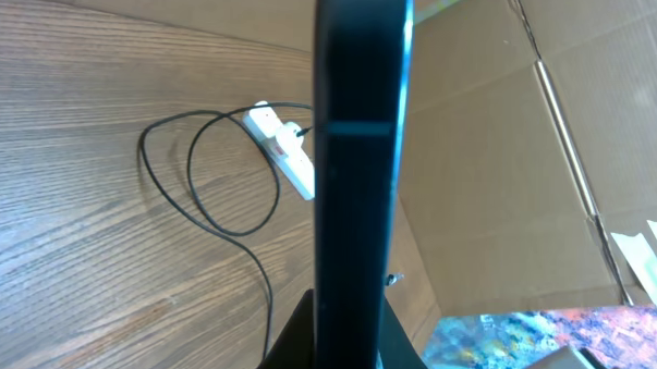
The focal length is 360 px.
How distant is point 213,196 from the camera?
0.526 meters

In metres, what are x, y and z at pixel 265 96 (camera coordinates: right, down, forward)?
(-0.123, -0.172, 0.690)

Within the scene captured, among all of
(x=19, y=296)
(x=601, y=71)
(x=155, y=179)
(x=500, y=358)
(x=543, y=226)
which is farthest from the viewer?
(x=500, y=358)

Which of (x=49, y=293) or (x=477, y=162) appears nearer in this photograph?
(x=49, y=293)

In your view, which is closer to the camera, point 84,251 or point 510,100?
point 84,251

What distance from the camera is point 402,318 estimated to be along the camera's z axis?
859 mm

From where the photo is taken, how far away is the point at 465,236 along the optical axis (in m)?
0.971

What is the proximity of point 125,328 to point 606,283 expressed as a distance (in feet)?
3.237

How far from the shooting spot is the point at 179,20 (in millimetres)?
561

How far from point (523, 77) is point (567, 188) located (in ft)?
0.929

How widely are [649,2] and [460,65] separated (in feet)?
1.213

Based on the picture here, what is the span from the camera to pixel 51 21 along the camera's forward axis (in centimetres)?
41.6

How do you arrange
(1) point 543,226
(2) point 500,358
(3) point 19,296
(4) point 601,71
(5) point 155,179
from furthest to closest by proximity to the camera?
1. (2) point 500,358
2. (1) point 543,226
3. (4) point 601,71
4. (5) point 155,179
5. (3) point 19,296

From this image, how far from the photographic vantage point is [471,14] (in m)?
0.863

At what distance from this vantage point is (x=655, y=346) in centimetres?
82.1

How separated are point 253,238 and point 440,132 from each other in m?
0.618

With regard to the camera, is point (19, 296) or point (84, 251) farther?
point (84, 251)

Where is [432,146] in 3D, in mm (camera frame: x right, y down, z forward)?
(285, -105, 973)

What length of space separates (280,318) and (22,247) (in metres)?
0.347

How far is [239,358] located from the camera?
48.3cm

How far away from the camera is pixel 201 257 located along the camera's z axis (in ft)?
1.581

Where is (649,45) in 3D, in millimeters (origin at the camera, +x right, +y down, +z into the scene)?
(654, -284, 710)

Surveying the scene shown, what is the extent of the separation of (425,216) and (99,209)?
82.2 centimetres
